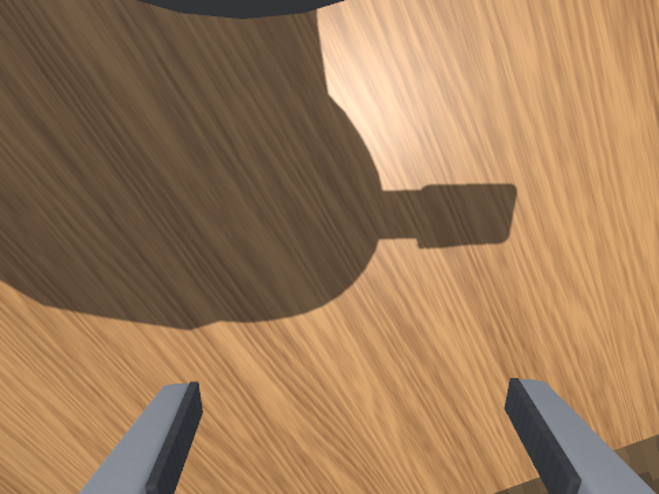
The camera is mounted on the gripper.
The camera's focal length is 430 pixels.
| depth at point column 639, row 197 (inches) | 6.9 |
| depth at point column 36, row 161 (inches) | 6.4 |
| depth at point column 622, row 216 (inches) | 7.0 |
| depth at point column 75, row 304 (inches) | 7.4 |
